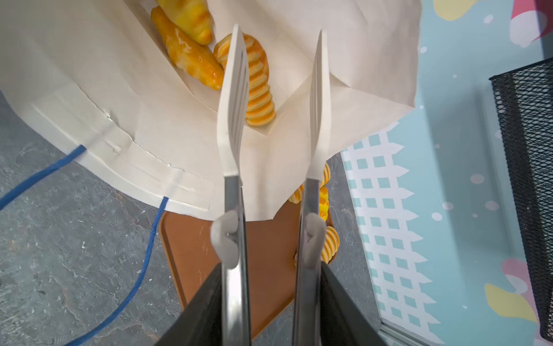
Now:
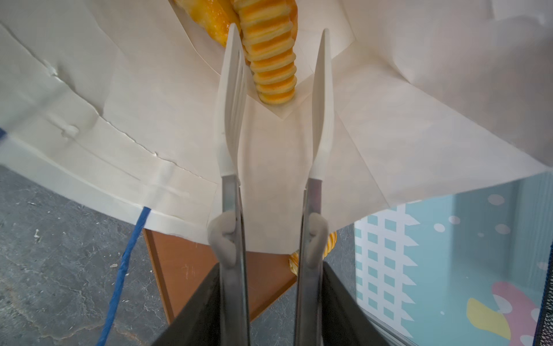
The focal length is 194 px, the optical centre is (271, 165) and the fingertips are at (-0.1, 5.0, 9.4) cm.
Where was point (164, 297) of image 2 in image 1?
[183, 301]
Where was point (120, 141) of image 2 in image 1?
[146, 156]
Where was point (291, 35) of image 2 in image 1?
[264, 72]
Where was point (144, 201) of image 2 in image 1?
[164, 193]
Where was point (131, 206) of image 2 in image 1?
[155, 196]
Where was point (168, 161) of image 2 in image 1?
[178, 169]
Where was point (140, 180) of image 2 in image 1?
[160, 181]
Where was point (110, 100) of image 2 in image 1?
[138, 131]
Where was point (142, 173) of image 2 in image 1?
[161, 176]
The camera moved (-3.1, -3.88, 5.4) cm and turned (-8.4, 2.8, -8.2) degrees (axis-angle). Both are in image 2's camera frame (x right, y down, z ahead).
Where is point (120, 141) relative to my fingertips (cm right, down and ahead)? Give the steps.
In image 1: (146, 156)
Lens distortion: small
Corrected for the turn = (146, 156) rotated by (8.4, -2.8, 8.2) degrees = (134, 107)
Shift in y = 107 - 141 = -34 px
Pixels from centre = 107 - 165 = -58 px
Depth = (focal length * move down - pixels from centre * move ahead) / shift = (194 * (-3.88) - (-58) * 5.4) / (-34) = (-752.72 - (-313.2)) / (-34) = -439.52 / (-34) = 12.9 cm
Right of the camera = (x - centre x) * depth / focal length = (120 - 271) * 12.9 / 194 = -10.0 cm
Down from the camera = (y - centre y) * depth / focal length = (141 - 165) * 12.9 / 194 = -1.6 cm
From the fingertips = (right, down, depth) - fingertips = (-10.0, -1.6, 12.9) - (-0.1, 5.0, 9.4) = (-9.9, -6.6, 3.5) cm
Between the fingers? no
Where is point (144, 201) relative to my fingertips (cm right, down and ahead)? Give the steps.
In image 1: (164, 193)
Lens distortion: small
Corrected for the turn = (164, 193) rotated by (8.4, -2.8, 8.2) degrees = (151, 148)
Shift in y = 148 - 201 = -53 px
Pixels from centre = 148 - 165 = -17 px
Depth = (focal length * move down - pixels from centre * move ahead) / shift = (194 * (-3.88) - (-17) * 5.4) / (-53) = (-752.72 - (-91.8)) / (-53) = -660.92 / (-53) = 12.5 cm
Right of the camera ≈ -8.2 cm
Down from the camera ≈ 2.1 cm
From the fingertips = (right, down, depth) - fingertips = (-8.2, 2.1, 12.5) - (-0.1, 5.0, 9.4) = (-8.1, -2.9, 3.1) cm
Between the fingers? no
